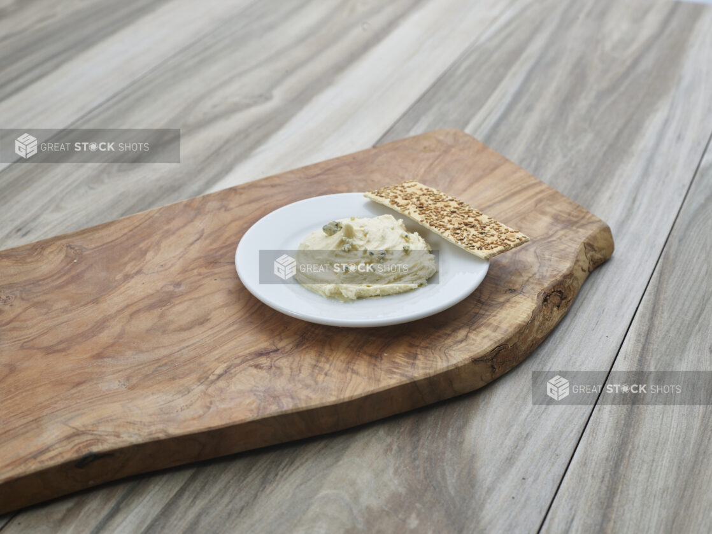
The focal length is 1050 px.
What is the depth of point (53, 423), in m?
0.591
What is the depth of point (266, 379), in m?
0.619
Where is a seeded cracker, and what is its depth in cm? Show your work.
Pixel: (449, 218)
Opposite edges: (365, 193), (518, 245)
Apparent size = √((518 − 365)² + (245 − 193)²) = 162 px
Physical size ≈ 10.9 cm
Distance from the camera = focal length × physical size / apparent size = 1050 × 10.9 / 162 = 70.6 cm
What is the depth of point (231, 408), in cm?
60.0
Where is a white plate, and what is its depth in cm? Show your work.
Pixel: (359, 310)
Opposite edges: (237, 248), (478, 285)
Apparent size = √((478 − 237)² + (285 − 248)²) = 244 px
Physical size ≈ 15.5 cm
Distance from the camera = focal length × physical size / apparent size = 1050 × 15.5 / 244 = 66.7 cm
